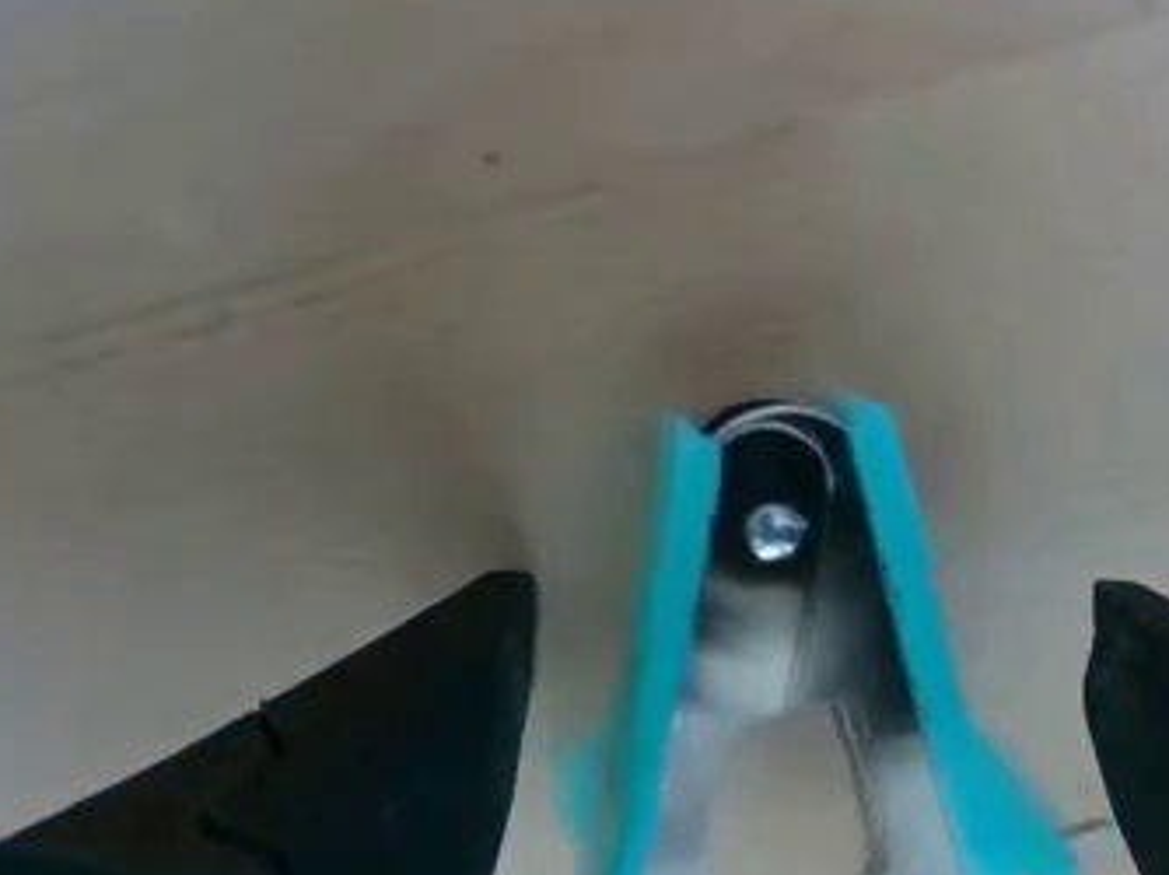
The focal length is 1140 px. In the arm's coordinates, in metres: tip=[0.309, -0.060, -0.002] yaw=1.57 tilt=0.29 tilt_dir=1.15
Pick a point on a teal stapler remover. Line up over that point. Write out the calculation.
Teal stapler remover: at (673, 635)
Where the gripper would land: (801, 625)
Offset right in the picture ≈ -0.015 m
Offset up in the picture ≈ 0.007 m
Picture right, in the arm's axes = (cos(yaw), sin(yaw)) = (cos(1.57), sin(1.57)) = (0.001, 1.000)
Picture up, in the arm's axes = (-sin(yaw), cos(yaw)) = (-1.000, 0.001)
Move = offset right × picture right + offset up × picture up = -0.015 × (0.001, 1.000) + 0.007 × (-1.000, 0.001) = (-0.007, -0.015) m
Goal = tip + move = (0.309, -0.060) + (-0.007, -0.015) = (0.302, -0.075) m
Distance to move = √((-0.007)² + (-0.015)²) = 0.017 m
Lined up to begin with (within 0.02 m)? 0.017 < 0.02, so yes
